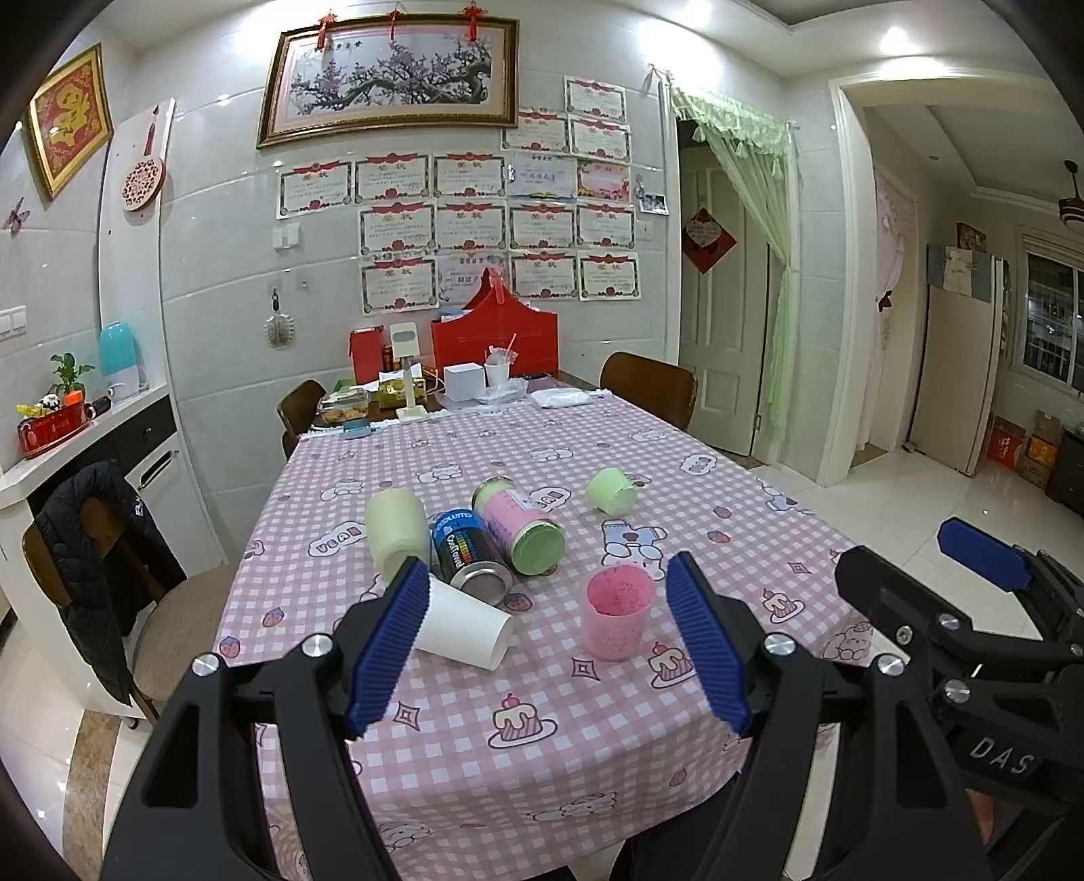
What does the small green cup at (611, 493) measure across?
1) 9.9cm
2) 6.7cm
2
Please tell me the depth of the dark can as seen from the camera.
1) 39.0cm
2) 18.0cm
1
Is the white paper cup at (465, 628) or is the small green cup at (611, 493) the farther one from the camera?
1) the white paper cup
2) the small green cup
2
